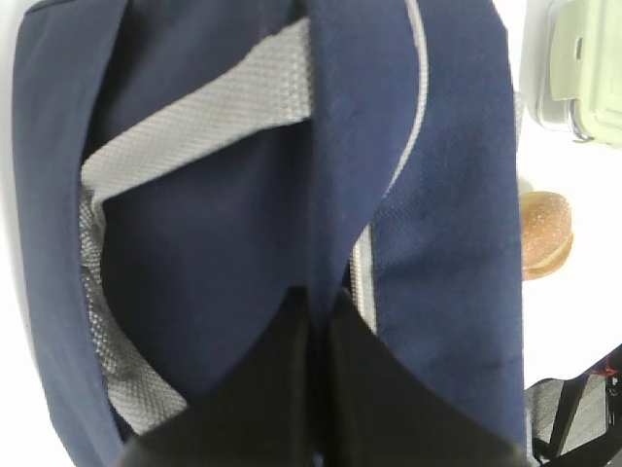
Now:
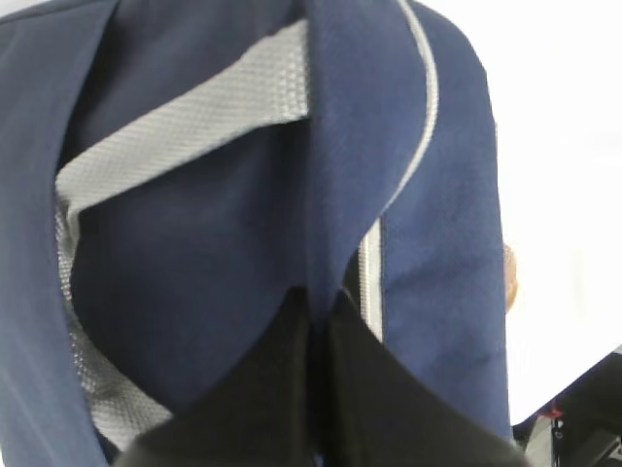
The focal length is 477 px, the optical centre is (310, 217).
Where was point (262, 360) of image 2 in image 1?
on the gripper
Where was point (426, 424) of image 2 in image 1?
on the gripper
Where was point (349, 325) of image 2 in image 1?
on the gripper
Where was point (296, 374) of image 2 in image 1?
on the gripper
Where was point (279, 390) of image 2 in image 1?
on the gripper
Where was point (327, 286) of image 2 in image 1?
moved
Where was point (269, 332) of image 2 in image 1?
on the gripper
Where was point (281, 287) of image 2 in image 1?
moved
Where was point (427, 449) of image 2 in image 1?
on the gripper
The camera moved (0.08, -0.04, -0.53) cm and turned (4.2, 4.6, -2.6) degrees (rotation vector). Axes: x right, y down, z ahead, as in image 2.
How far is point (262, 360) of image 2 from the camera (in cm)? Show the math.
Match in image 1: it moves with the camera, so can't triangulate
Depth by eye ~ 8.3 cm
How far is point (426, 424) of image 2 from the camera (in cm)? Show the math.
Match in image 1: it moves with the camera, so can't triangulate
Depth by eye ~ 6.4 cm
